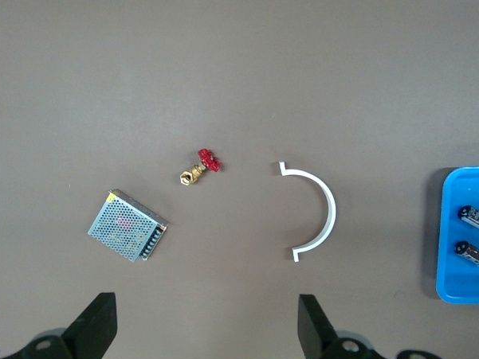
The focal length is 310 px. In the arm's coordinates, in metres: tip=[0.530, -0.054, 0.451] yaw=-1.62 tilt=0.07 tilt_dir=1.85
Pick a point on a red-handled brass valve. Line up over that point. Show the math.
Red-handled brass valve: pixel (210, 162)
Where the gripper would land: (236, 200)
Offset right in the image: about -0.045 m
Offset up in the image: about 0.076 m
Image right, in the arm's axes = (cos(yaw), sin(yaw)) = (cos(-1.62), sin(-1.62)) = (-0.049, -0.999)
Image up, in the arm's axes = (-sin(yaw), cos(yaw)) = (0.999, -0.049)
Move = offset right * image right + offset up * image up = -0.045 * (-0.049, -0.999) + 0.076 * (0.999, -0.049) = (0.078, 0.041) m
Target = tip + move = (0.530, -0.054) + (0.078, 0.041) = (0.608, -0.013) m
Distance to move = sqrt(0.078^2 + 0.041^2) = 0.088 m
Lined up already (within 0.02 m)? 0.088 >= 0.02, so no
